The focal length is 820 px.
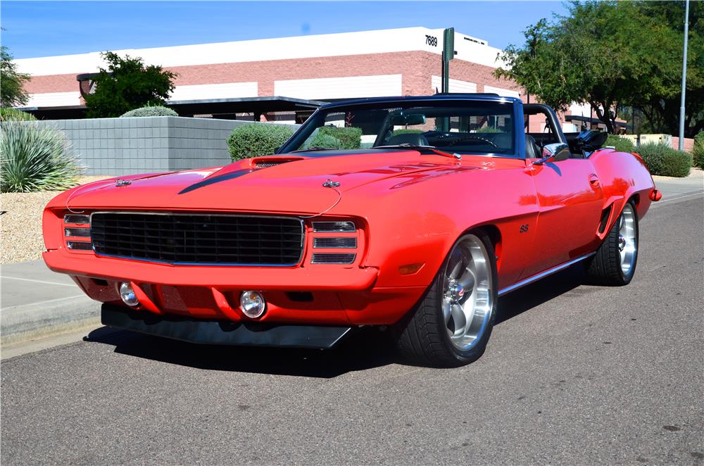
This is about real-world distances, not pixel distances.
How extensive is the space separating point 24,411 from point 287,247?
1492 millimetres

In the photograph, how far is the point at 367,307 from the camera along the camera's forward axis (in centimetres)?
393

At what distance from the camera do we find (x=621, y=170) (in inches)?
277

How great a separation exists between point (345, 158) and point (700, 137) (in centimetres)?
3732

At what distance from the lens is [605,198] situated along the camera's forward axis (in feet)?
21.3

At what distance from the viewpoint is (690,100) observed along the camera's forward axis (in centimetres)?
5122

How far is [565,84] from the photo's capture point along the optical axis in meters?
39.9

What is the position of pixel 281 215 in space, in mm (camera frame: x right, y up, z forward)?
(-333, 85, 3871)

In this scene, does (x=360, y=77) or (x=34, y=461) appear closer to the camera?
(x=34, y=461)

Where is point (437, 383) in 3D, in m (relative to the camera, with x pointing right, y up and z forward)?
(0.44, -0.78, 4.23)

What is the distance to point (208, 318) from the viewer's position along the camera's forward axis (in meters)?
4.17

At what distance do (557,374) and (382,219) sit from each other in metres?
1.42

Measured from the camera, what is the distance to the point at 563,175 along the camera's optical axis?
19.0 ft

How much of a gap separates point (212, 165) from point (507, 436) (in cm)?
1539

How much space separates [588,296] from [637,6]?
50.2 meters

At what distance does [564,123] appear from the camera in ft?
217

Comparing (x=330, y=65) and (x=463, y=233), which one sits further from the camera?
(x=330, y=65)

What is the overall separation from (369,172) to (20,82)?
5347cm

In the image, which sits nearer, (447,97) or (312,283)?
(312,283)

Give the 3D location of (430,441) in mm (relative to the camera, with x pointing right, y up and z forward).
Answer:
(330, -874, 3424)

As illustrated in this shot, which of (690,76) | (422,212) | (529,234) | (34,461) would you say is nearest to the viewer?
(34,461)

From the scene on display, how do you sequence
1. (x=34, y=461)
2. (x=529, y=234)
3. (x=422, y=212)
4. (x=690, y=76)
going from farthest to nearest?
(x=690, y=76) > (x=529, y=234) > (x=422, y=212) > (x=34, y=461)

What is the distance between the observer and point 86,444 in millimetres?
3455
